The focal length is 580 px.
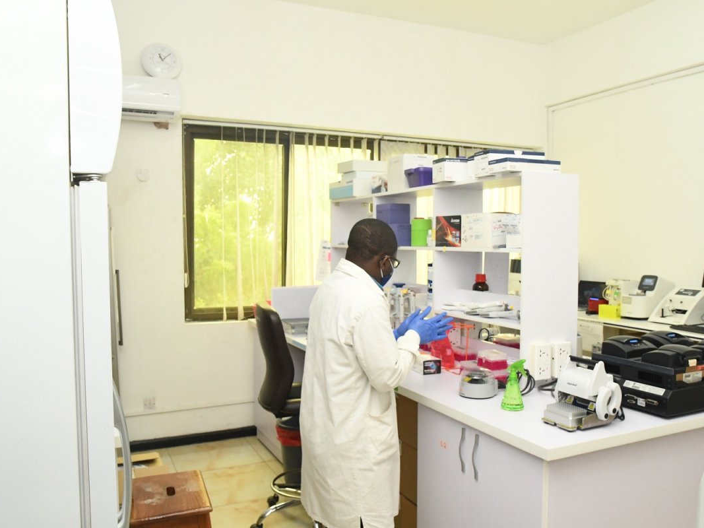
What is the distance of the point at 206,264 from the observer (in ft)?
13.6

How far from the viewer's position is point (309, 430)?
2214mm

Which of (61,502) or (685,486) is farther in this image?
(685,486)

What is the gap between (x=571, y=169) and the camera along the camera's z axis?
5.02 meters

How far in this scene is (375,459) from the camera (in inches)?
81.7

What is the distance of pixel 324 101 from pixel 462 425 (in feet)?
9.55

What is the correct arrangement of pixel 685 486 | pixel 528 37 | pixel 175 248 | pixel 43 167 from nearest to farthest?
pixel 43 167, pixel 685 486, pixel 175 248, pixel 528 37

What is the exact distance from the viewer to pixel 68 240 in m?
0.92

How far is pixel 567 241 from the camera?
2.53m

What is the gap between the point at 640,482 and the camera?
1.99 metres

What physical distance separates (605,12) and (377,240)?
338 cm

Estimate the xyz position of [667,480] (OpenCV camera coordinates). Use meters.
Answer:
(1.11, 0.76, 2.05)

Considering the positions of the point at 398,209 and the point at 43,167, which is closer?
the point at 43,167

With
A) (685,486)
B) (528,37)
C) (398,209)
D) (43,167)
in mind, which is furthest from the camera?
(528,37)

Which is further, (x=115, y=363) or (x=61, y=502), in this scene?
(x=115, y=363)

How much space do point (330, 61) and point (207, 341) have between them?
2.26 meters

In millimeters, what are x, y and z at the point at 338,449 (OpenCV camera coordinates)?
(-50, 665, 2088)

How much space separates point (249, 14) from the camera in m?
4.07

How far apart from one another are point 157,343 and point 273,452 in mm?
1076

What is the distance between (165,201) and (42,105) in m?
3.15

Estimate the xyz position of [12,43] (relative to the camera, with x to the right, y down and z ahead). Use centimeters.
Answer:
(-51, -33, 87)

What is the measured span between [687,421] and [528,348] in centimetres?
63

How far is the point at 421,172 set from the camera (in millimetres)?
3085
